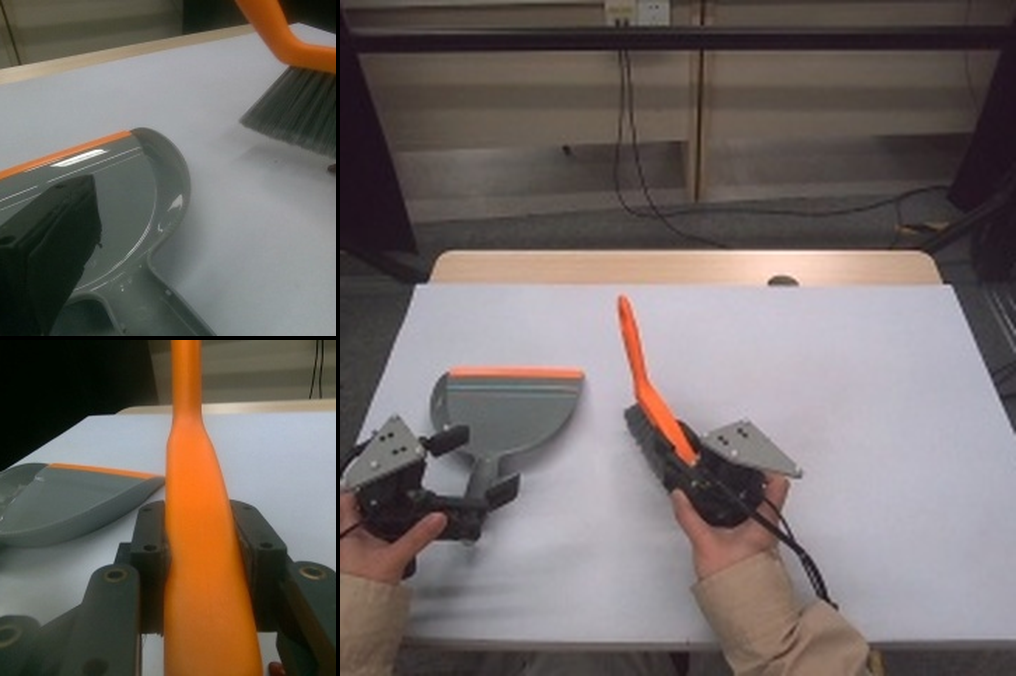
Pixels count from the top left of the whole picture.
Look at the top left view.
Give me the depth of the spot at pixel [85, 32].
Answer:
1.472 m
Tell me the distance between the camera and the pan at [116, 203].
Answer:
0.220 m
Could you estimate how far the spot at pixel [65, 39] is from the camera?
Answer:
1.439 m
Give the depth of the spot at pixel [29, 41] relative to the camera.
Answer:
1.365 m
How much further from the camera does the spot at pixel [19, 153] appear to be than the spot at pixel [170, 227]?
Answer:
0.071 m
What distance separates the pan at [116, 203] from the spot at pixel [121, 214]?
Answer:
0.011 m
